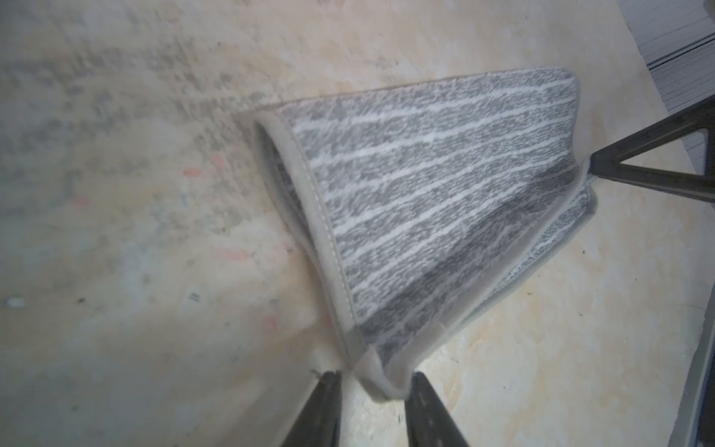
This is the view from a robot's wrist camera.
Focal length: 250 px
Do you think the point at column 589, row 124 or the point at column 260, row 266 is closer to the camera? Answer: The point at column 260, row 266
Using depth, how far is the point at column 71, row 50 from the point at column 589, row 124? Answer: 37.9 cm
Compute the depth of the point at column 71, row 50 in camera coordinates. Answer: 8.9 cm
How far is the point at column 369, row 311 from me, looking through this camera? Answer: 10.5 cm
